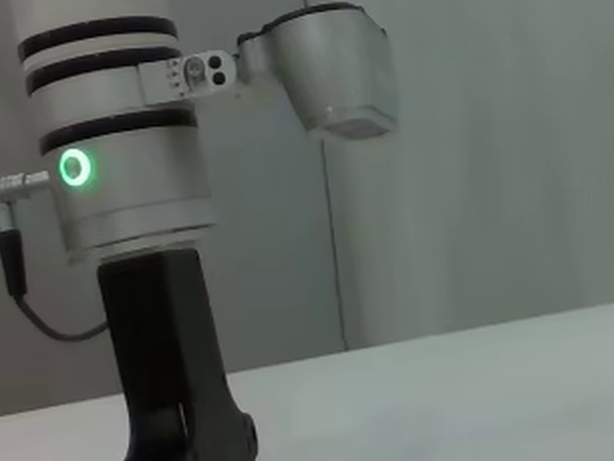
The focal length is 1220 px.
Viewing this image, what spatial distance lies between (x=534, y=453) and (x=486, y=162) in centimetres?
66.5

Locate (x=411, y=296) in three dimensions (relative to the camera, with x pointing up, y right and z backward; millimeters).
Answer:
(-86, 135, -1576)

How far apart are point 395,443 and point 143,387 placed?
28.8 centimetres

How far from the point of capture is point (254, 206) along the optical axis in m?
2.006

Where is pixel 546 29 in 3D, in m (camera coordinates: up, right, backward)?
(0.186, 0.220, -1.111)

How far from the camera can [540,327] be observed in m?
0.881

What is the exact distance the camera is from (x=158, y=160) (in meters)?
0.429

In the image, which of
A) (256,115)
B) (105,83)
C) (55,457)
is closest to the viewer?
(105,83)

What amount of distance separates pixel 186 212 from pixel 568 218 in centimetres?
74.6

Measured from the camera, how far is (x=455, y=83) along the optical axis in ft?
4.395

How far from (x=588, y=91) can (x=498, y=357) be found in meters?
0.329

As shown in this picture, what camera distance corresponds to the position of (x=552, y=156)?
1.136 m

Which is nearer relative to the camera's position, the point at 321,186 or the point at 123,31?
the point at 123,31

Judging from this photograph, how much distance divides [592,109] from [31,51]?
70.0cm

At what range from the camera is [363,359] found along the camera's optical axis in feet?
2.765

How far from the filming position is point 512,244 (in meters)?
1.252

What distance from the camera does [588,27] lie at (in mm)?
1032

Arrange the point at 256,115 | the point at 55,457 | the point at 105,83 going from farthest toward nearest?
the point at 256,115 > the point at 55,457 > the point at 105,83

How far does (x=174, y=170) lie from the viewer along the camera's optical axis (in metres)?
0.431

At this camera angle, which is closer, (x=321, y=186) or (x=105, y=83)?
(x=105, y=83)

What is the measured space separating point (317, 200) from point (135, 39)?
156.2 cm

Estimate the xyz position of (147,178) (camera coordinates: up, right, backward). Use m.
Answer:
(0.018, -0.054, -0.427)
